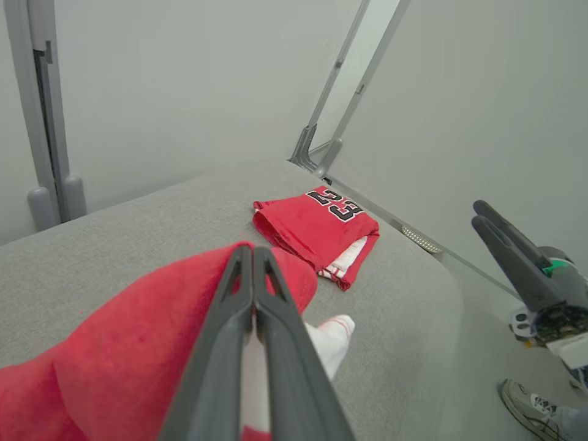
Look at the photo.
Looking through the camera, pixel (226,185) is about 60.2cm away.
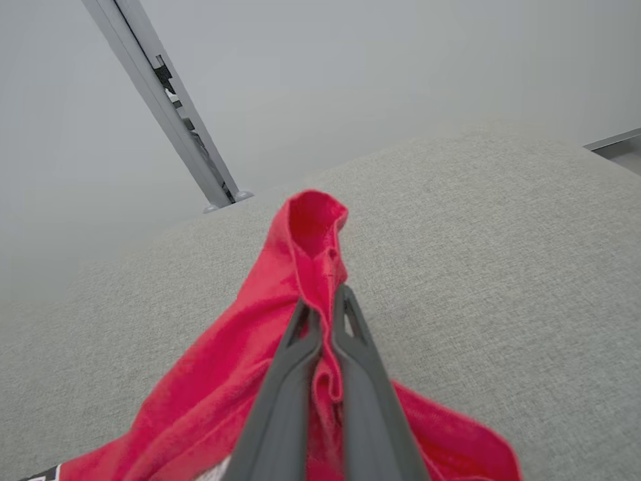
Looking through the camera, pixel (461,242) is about 23.4cm away.
